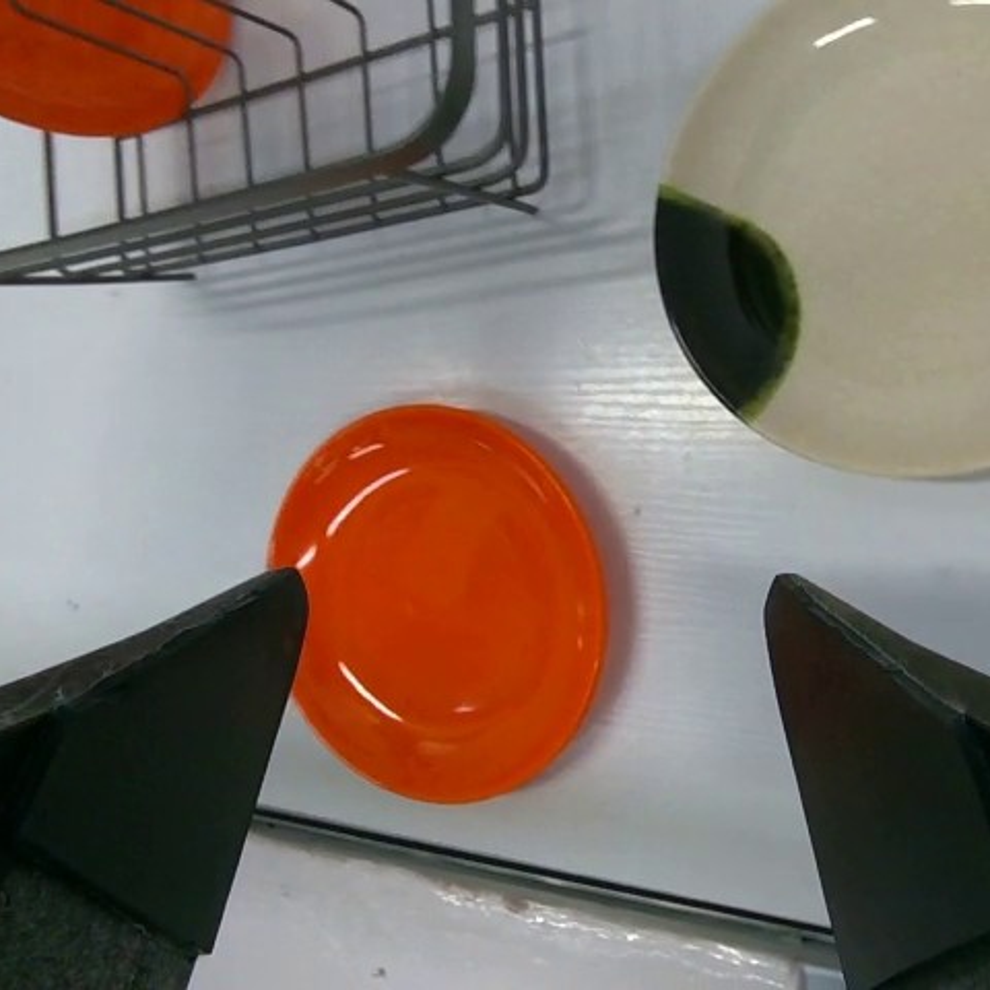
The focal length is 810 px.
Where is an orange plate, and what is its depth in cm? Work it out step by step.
Position in the image: (442, 547)
Opposite edges: (406, 408), (478, 799)
Apparent span = sqrt((478 - 406)**2 + (799 - 408)**2) = 398 px
Physical span ~ 14.9 cm
Depth = focal length * physical span / apparent span = 810 * 14.9 / 398 = 30.3 cm
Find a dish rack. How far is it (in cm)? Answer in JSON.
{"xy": [349, 118], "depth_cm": 32.6}
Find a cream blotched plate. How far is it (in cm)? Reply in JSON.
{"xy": [931, 215], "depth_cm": 24.1}
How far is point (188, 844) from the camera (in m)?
0.10
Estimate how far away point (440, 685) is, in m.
0.32
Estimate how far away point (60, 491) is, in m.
0.41
